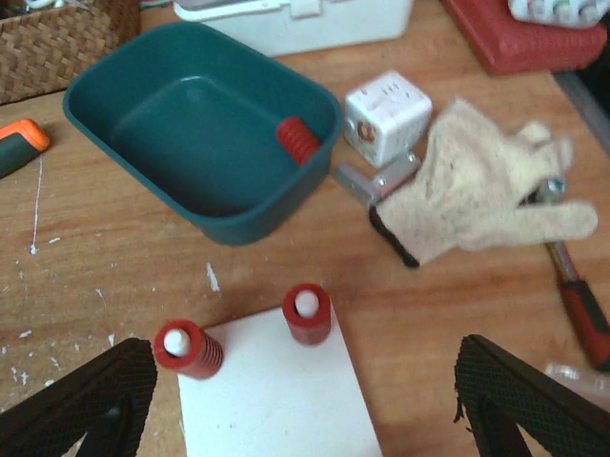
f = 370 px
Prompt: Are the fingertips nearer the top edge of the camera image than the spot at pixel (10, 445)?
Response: Yes

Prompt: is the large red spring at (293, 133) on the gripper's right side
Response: No

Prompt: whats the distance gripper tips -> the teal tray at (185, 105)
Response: Roughly 0.375 m

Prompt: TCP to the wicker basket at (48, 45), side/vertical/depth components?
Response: Left: 0.270 m, up: 0.070 m, forward: 0.348 m

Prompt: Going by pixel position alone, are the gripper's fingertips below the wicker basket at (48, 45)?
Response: Yes

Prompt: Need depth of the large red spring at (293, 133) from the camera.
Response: Roughly 0.342 m

